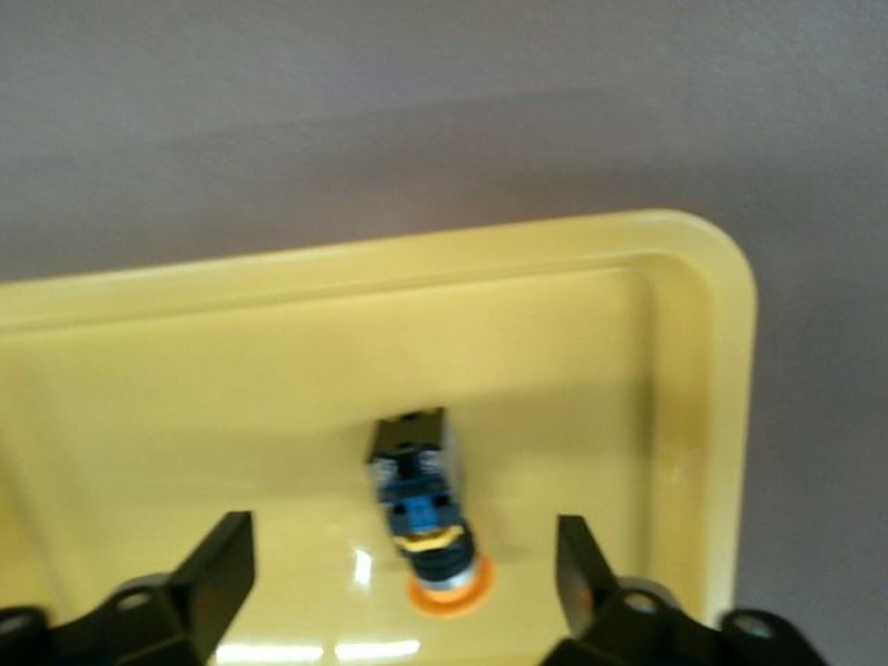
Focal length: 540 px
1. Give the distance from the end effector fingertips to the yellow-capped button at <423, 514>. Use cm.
3.3 cm
